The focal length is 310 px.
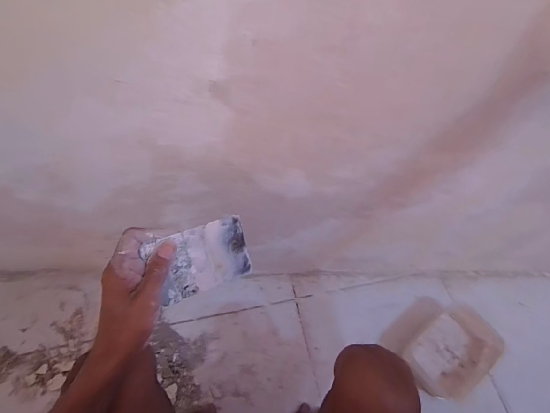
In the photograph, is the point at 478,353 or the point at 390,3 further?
the point at 478,353

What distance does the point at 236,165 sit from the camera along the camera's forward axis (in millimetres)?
435

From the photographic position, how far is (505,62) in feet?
0.99

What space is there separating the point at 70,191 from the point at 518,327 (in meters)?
1.10

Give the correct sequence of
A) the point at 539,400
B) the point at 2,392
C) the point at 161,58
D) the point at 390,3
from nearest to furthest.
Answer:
the point at 390,3 < the point at 161,58 < the point at 2,392 < the point at 539,400

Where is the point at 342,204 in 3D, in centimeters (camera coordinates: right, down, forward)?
(11.7, -0.3, 53.6)

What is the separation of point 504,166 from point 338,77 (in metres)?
0.30

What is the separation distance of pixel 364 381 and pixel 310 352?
41.9 centimetres

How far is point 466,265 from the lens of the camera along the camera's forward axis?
819mm

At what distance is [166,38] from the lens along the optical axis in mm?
276

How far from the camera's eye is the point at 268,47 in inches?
11.16

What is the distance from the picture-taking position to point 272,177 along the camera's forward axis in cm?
45.8

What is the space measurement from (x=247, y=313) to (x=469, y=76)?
681 mm

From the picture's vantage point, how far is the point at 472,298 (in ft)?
3.03

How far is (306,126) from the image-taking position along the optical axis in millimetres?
368

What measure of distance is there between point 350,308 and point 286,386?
24.0cm

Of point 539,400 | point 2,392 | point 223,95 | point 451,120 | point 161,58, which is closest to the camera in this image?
point 161,58

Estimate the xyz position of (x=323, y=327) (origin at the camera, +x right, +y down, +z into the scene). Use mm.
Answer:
(120, 299, 767)

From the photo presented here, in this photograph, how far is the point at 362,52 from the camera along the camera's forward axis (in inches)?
11.47

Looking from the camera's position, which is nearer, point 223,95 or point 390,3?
point 390,3

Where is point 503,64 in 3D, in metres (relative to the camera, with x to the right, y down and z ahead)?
(0.222, -0.138, 0.302)

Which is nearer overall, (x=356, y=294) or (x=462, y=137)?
(x=462, y=137)

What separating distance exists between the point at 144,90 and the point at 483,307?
1.03m
